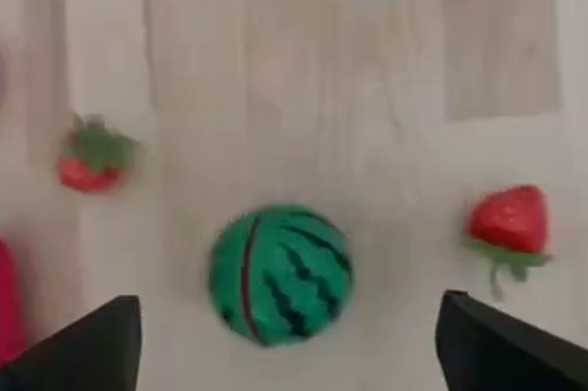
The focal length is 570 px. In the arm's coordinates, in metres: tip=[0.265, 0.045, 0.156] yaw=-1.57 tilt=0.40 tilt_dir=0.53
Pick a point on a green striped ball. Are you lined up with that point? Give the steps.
Green striped ball: pixel (280, 274)
Where the gripper would land: (320, 263)
Gap right in the picture ≈ -0.016 m
Gap up in the picture ≈ -0.004 m
Picture right, in the arm's axes = (cos(yaw), sin(yaw)) = (cos(-1.57), sin(-1.57)) = (0.001, -1.000)
Picture up, in the arm's axes = (-sin(yaw), cos(yaw)) = (1.000, 0.001)
Move = gap right * picture right + gap up * picture up = -0.016 * (0.001, -1.000) + (-0.004) * (1.000, 0.001) = (-0.004, 0.016) m
Goal = tip + move = (0.265, 0.045) + (-0.004, 0.016) = (0.261, 0.061) m
Length of the move = sqrt((-0.004)^2 + 0.016^2) = 0.016 m
Lined up (within 0.02 m)? 0.016 < 0.02, so yes
